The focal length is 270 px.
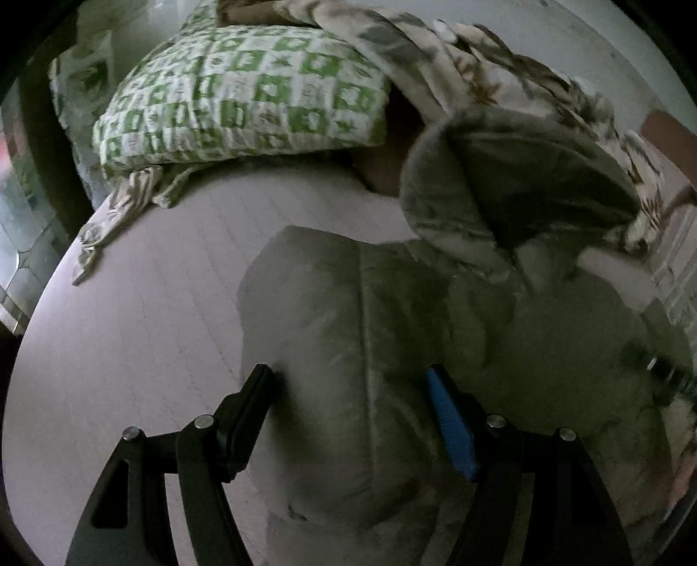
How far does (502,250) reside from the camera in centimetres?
25.9

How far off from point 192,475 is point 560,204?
321mm

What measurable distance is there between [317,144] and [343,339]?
278 mm

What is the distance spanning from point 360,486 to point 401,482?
0.015m

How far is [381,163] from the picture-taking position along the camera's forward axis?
0.379 metres

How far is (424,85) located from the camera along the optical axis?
0.819 feet

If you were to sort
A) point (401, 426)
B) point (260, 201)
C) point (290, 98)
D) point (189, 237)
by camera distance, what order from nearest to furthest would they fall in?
point (401, 426) → point (290, 98) → point (189, 237) → point (260, 201)

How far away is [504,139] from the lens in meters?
0.155

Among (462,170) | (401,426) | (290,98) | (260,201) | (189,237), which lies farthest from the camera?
(260,201)

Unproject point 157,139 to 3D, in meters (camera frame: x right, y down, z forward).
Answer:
(-0.264, -0.221, 0.252)

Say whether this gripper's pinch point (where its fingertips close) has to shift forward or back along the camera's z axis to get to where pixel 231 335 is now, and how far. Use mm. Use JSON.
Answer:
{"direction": "forward", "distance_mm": 86}

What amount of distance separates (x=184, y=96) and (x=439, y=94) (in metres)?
0.328

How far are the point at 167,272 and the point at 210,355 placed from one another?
0.404 ft

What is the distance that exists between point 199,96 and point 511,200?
377 mm

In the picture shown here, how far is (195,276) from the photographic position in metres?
0.250

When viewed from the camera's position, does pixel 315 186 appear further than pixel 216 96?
Yes

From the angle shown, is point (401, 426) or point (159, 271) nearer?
point (401, 426)

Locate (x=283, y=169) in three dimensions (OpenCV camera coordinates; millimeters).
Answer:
(-98, -199, 370)

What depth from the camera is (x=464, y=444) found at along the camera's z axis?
0.069m

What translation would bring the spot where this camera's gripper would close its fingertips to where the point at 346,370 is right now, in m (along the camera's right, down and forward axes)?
(0.000, -0.005, -0.022)

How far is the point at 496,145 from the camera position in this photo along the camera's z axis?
16.4 centimetres

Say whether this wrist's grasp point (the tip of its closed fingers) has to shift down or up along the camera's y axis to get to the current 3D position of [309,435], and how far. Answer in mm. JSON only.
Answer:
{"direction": "down", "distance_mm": 21}

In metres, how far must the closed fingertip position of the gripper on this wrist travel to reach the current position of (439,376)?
0.047

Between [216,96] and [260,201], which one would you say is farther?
[260,201]

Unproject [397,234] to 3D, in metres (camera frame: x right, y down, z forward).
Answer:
(0.063, -0.081, 0.326)

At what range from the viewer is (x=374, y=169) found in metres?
0.389

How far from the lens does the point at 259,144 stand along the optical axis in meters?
0.289
